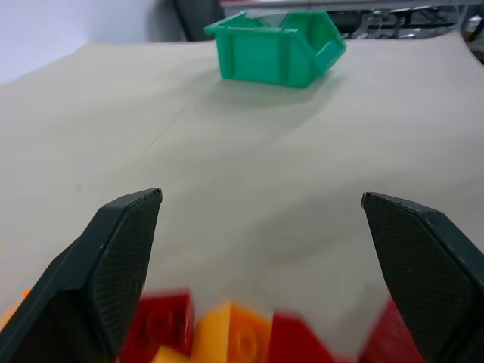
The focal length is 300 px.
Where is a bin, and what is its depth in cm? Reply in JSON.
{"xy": [272, 50], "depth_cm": 41.6}
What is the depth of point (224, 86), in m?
0.451
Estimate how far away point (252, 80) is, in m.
0.456
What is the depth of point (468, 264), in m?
0.061
